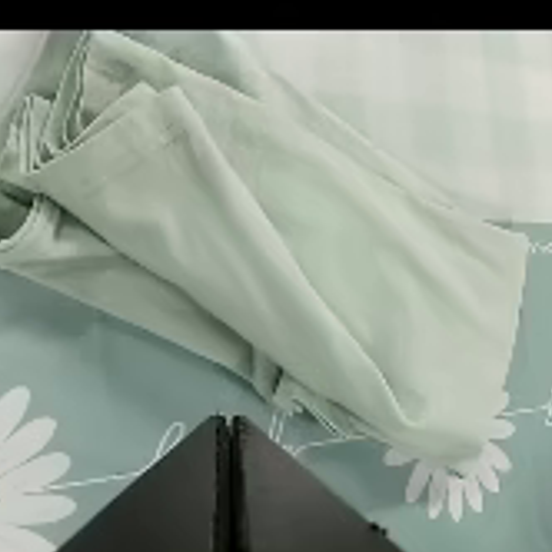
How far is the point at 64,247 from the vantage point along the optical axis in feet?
1.262

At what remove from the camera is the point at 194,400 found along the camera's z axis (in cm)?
41.1

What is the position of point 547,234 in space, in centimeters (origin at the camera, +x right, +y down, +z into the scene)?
(19.7, -3.0, 59.3)

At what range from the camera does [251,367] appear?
43.3 centimetres

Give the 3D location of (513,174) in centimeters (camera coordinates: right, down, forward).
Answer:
(16.9, -7.2, 58.2)

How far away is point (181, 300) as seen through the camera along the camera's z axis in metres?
0.416

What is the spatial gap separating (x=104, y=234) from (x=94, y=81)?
8.4 cm

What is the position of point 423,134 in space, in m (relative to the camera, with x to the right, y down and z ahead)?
(0.097, -0.093, 0.536)

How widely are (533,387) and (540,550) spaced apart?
0.362 ft

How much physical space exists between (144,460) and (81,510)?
4.0 cm

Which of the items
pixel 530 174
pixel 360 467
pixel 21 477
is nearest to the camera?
pixel 21 477

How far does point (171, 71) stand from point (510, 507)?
351mm

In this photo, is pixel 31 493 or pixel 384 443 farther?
pixel 384 443

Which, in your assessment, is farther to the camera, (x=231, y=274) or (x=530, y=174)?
(x=530, y=174)

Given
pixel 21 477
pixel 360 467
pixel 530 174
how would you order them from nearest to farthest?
pixel 21 477 → pixel 360 467 → pixel 530 174

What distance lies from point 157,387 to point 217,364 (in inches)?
1.47

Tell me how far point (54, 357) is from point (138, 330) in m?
0.045

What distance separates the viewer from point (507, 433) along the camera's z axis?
0.539m

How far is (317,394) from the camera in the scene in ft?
1.425

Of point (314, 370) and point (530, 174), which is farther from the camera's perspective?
point (530, 174)

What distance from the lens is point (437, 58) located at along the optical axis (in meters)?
0.554

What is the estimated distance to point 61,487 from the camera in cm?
36.4

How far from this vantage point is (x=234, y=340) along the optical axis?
0.430 meters
